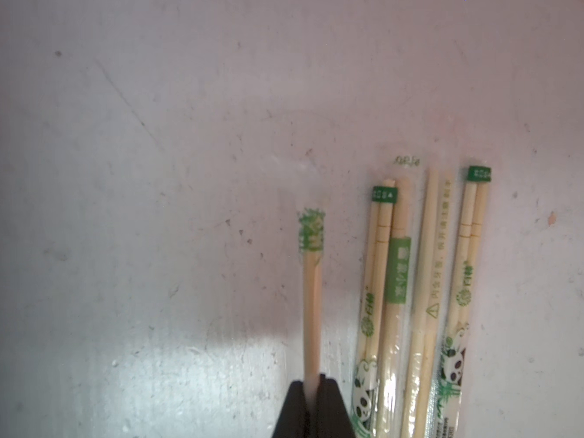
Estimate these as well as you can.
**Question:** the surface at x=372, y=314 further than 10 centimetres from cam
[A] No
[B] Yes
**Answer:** B

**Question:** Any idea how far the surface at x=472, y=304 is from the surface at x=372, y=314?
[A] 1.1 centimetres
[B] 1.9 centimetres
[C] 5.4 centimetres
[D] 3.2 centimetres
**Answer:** C

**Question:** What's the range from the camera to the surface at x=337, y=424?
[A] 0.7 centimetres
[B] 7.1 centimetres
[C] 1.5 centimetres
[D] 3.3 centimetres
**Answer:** B

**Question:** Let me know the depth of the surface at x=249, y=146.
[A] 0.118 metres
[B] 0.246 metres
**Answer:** A

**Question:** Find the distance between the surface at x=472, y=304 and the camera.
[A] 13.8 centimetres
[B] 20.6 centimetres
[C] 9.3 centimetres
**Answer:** A

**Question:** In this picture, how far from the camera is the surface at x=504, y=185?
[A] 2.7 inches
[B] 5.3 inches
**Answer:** B

